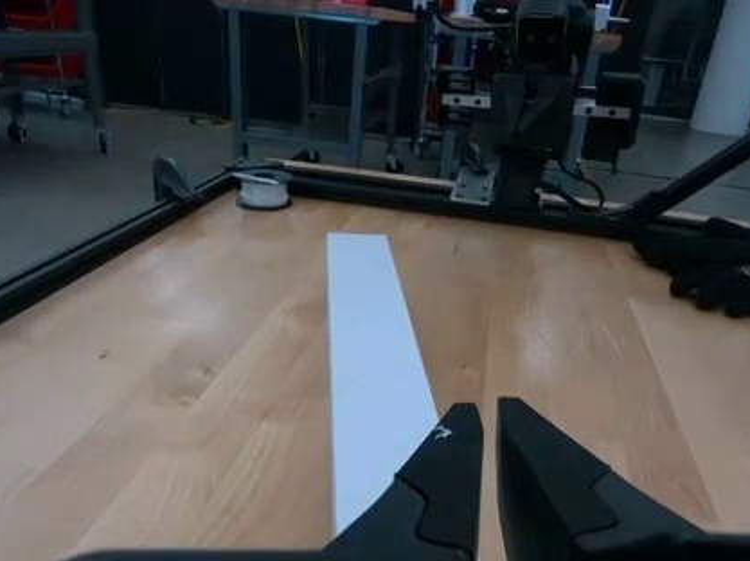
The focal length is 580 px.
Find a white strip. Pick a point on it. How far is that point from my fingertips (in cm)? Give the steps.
Where the fingertips would meet: pixel (480, 431), depth ≈ 11.0 cm
White strip: pixel (383, 416), depth ≈ 36.4 cm
Ahead = object depth − fingertip depth = 36.4 − 11.0 = 25.4 cm
Right of the fingertips ≈ -3.7 cm
Down from the fingertips ≈ 3.5 cm
Total distance = √(ahead² + right² + down²) = √(25.4² + (-3.7)² + 3.5²) = 25.9 cm
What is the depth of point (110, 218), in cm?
273.9
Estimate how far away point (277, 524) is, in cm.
28.2
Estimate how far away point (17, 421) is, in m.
0.328
